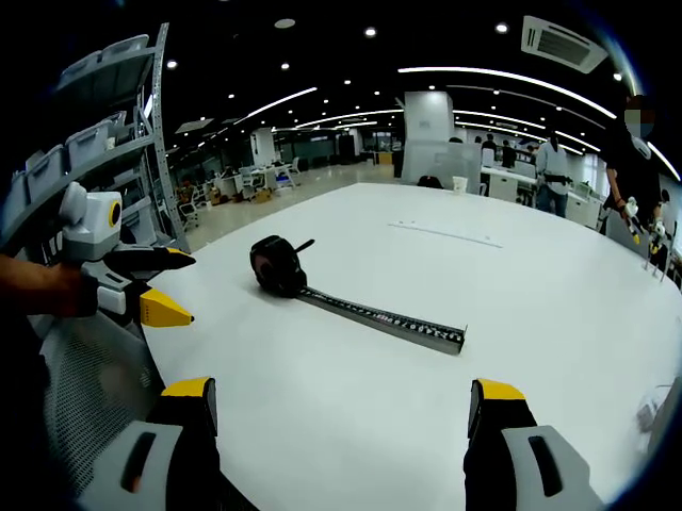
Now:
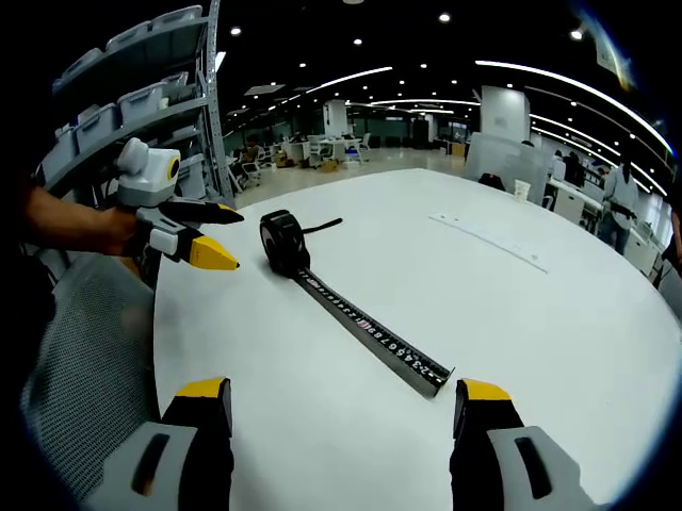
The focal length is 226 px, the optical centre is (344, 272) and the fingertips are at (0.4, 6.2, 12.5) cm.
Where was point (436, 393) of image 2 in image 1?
[460, 349]
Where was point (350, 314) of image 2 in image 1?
[365, 314]
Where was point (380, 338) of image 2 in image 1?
[400, 323]
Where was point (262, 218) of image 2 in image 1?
[253, 247]
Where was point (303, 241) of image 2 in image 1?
[298, 261]
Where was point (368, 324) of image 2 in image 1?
[384, 316]
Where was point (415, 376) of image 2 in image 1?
[439, 342]
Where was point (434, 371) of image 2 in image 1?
[452, 333]
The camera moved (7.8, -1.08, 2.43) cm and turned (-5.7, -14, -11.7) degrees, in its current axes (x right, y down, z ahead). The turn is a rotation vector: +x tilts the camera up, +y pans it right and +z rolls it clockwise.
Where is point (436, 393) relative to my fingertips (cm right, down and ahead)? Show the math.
Match in image 1: (460, 349)
Lens distortion: large, but it mostly cancels out here
Corrected for the turn = (460, 349) rotated by (5.7, 14, 11.7) degrees = (515, 366)
Shift in x = 515 - 436 = 79 px
Pixels from centre = 515 - 344 = 171 px
Depth = (focal length * move right - pixels from centre * move ahead) / shift = (226 * 7.8 - 171 * 2.43) / 79 = (1762.8 - 415.53) / 79 = 1347.27 / 79 = 17.1 cm
Right of the camera ≈ 8.2 cm
Down from the camera ≈ 11.0 cm
From the fingertips = (right, down, depth) - fingertips = (8.2, 11.0, 17.1) - (0.4, 6.2, 12.5) = (7.8, 4.8, 4.6) cm
Would the fingertips close on that exact spot? no
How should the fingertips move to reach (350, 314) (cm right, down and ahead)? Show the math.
Match in image 1: (365, 314)
Lens distortion: small
Corrected for the turn = (365, 314) rotated by (5.7, 14, 11.7) degrees = (415, 302)
Shift in x = 415 - 350 = 65 px
Pixels from centre = 415 - 344 = 71 px
Depth = (focal length * move right - pixels from centre * move ahead) / shift = (226 * 7.8 - 71 * 2.43) / 65 = (1762.8 - 172.53) / 65 = 1590.27 / 65 = 24.5 cm
Right of the camera ≈ 0.6 cm
Down from the camera ≈ 4.7 cm
From the fingertips = (right, down, depth) - fingertips = (0.6, 4.7, 24.5) - (0.4, 6.2, 12.5) = (0.2, -1.5, 12.0) cm
Would the fingertips close on that exact spot? no
